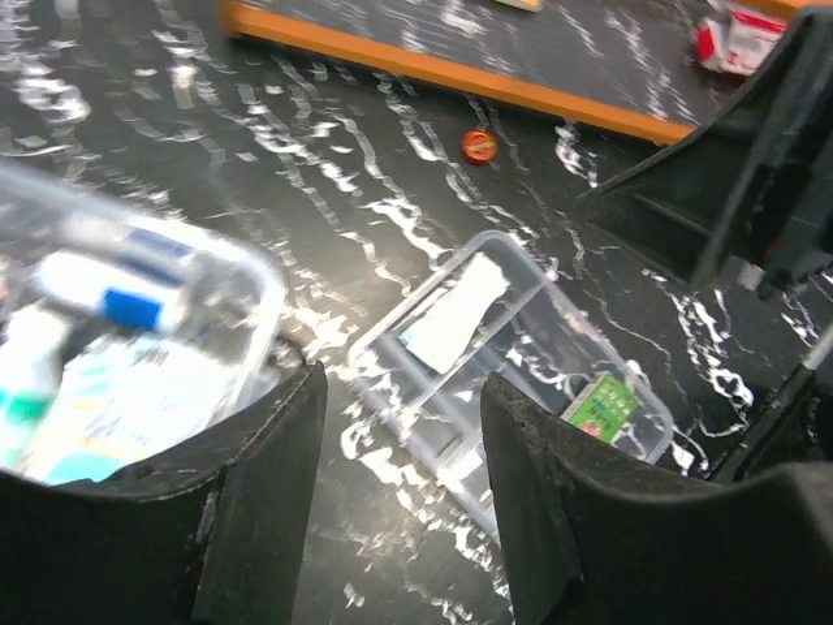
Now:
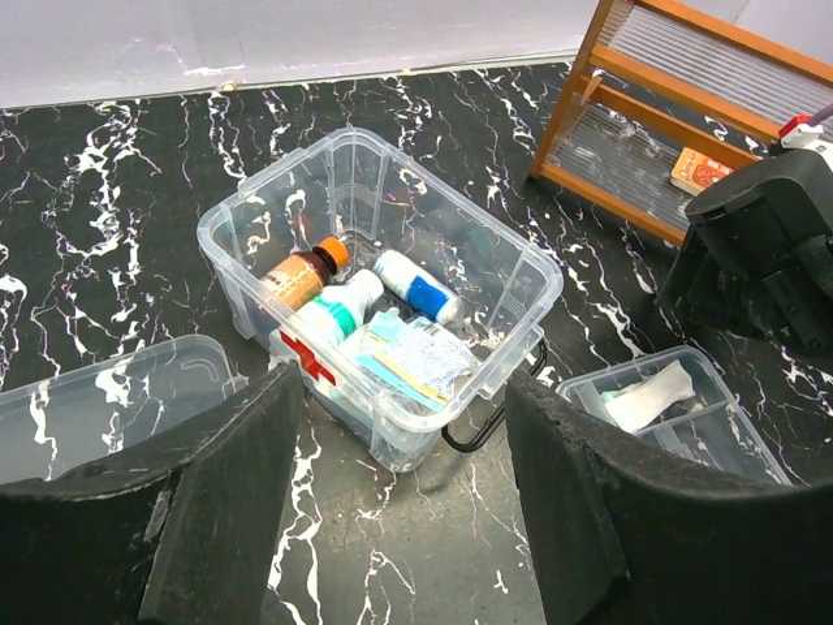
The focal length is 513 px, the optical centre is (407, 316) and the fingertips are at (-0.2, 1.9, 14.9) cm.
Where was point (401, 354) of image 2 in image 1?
[122, 426]
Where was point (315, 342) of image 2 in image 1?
out of view
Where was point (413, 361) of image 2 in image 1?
[141, 429]
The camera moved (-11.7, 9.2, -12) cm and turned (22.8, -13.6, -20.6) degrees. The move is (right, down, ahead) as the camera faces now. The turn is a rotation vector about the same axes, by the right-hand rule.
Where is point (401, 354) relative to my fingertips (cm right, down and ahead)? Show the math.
Same point in image 1: (122, 426)
Lens distortion: small
With the camera's turn undone = (122, 426) rotated by (-22.8, 13.6, 20.6) degrees = (182, 544)
Parallax in x = 182 - 401 = -219 px
Pixels from centre = 182 - 407 = -225 px
Depth = (focal length × move right - pixels from centre × move ahead) / parallax = (513 × (-11.7) - (-225) × (-12)) / (-219) = (-6002.1 - 2700) / (-219) = -8702.1 / (-219) = 39.7 cm
Right of the camera = (x - centre x) × depth / focal length = (401 - 407) × 39.7 / 513 = -0.5 cm
Down from the camera = (y - centre y) × depth / focal length = (354 - 316) × 39.7 / 513 = 2.9 cm
Offset = (right, down, depth) - fingertips = (-0.5, 2.9, 39.7) - (-0.2, 1.9, 14.9) = (-0.3, 1.0, 24.8) cm
Between the fingers? no
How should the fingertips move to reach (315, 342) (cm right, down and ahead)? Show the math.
Same point in image 1: out of view, so can't triangulate
Estimated depth ≈ 30.7 cm
Right of the camera = (x - centre x) × depth / focal length = (315 - 407) × 30.7 / 513 = -5.5 cm
Down from the camera = (y - centre y) × depth / focal length = (342 - 316) × 30.7 / 513 = 1.6 cm
Offset = (right, down, depth) - fingertips = (-5.5, 1.6, 30.7) - (-0.2, 1.9, 14.9) = (-5.3, -0.3, 15.8) cm
Between the fingers? no
